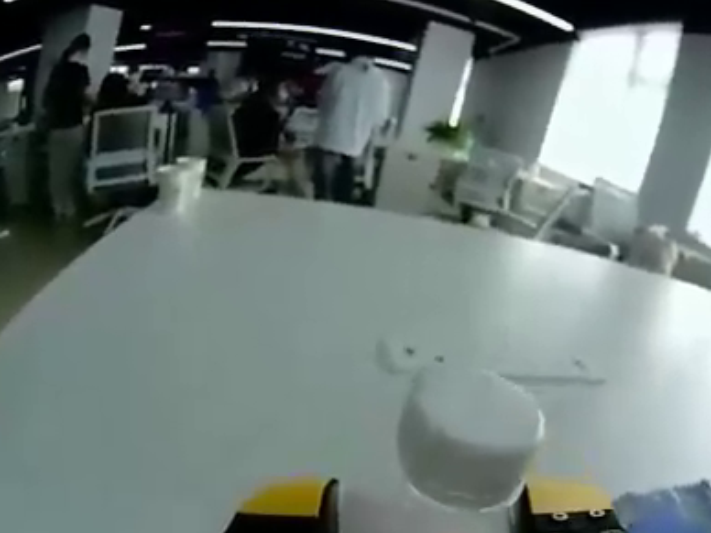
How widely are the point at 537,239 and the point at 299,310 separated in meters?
1.466

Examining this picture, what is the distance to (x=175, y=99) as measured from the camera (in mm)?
2737

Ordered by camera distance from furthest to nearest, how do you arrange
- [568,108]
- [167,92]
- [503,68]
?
[503,68]
[568,108]
[167,92]

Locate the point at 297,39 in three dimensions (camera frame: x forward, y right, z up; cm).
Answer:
(277.0, -52.7, 185.4)

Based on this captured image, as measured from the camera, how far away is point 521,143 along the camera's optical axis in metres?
4.494

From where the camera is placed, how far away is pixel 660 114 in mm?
2287

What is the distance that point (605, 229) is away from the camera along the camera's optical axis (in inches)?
75.23

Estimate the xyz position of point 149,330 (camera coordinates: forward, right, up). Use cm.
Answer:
(36.1, -21.6, -5.9)

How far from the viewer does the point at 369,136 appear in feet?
7.950

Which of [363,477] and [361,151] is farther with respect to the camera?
[361,151]

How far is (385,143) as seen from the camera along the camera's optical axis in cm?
296.7

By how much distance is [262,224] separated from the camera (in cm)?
70.5

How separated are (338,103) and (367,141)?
1.144ft

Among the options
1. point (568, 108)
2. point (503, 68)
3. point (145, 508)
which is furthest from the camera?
point (503, 68)

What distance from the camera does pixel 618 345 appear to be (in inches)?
19.54

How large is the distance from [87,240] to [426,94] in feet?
14.887

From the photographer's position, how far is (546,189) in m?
2.777

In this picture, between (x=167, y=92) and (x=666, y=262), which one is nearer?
(x=666, y=262)

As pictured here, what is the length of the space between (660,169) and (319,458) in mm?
3222

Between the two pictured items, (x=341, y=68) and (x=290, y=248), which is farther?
(x=341, y=68)

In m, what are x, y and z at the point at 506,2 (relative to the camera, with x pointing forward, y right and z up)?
(3.194, 1.431, 2.855)

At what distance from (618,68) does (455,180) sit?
6.867 ft

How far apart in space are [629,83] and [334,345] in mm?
3802
